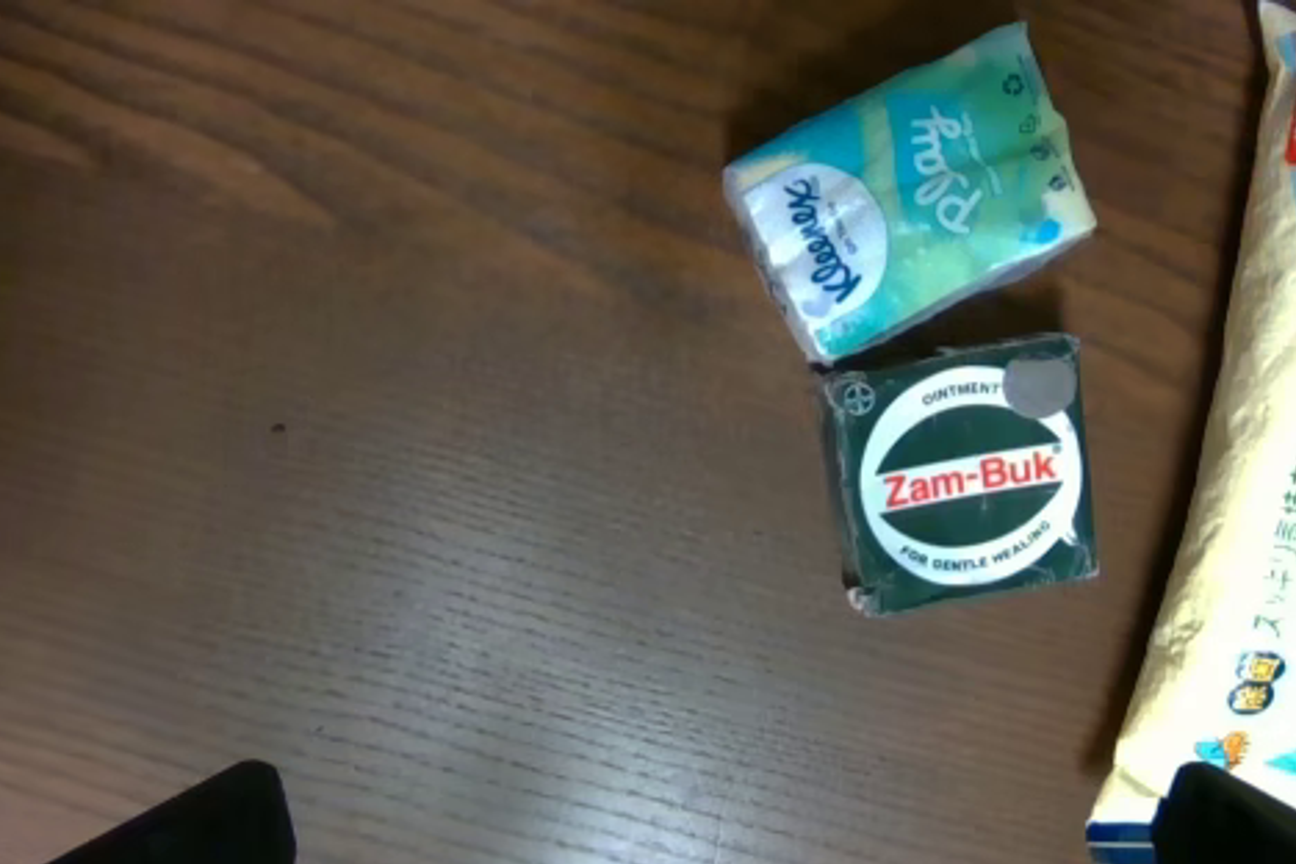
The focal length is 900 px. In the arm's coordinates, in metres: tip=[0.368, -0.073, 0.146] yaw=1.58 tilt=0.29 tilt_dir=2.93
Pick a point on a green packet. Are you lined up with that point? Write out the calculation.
Green packet: pixel (909, 198)
Where the gripper would land: (676, 524)
Gap right in the image ≈ 0.052 m
Gap up in the image ≈ 0.083 m
Image right, in the arm's axes = (cos(yaw), sin(yaw)) = (cos(1.58), sin(1.58)) = (-0.009, 1.000)
Image up, in the arm's axes = (-sin(yaw), cos(yaw)) = (-1.000, -0.009)
Move = gap right × image right + gap up × image up = 0.052 × (-0.009, 1.000) + 0.083 × (-1.000, -0.009) = (-0.083, 0.051) m
Target = tip + move = (0.368, -0.073) + (-0.083, 0.051) = (0.285, -0.022) m
Distance to move = √((-0.083)² + 0.051²) = 0.097 m
Lined up (within 0.02 m)? 0.097 ≥ 0.02, so no
